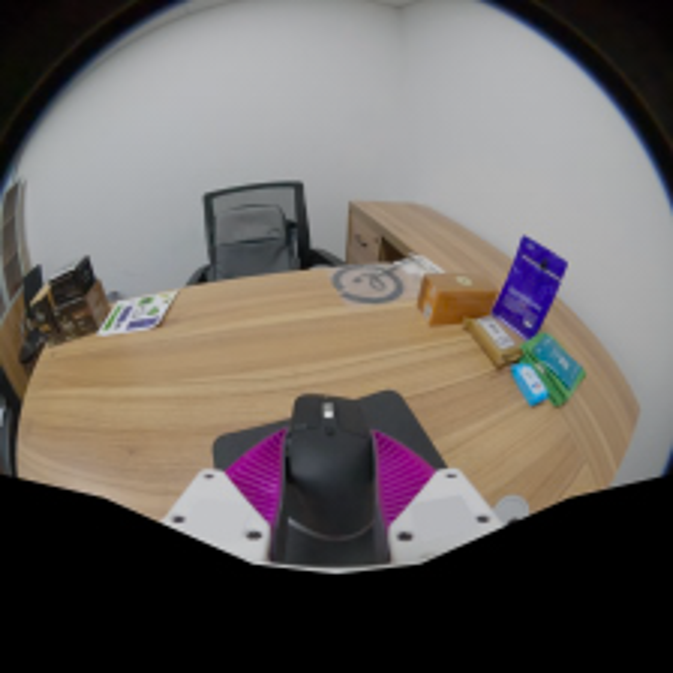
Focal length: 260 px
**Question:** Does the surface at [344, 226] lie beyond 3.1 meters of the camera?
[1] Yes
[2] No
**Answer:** 2

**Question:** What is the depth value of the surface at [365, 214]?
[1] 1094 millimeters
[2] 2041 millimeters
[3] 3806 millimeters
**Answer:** 1

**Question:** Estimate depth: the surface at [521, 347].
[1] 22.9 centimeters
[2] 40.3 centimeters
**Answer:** 2

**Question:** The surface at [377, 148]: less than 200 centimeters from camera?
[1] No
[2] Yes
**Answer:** 2

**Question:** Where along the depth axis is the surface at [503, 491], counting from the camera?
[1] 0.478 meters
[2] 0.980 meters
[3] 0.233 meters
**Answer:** 3

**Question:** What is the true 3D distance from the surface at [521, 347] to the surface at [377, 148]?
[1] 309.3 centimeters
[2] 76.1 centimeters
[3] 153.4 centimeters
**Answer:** 3

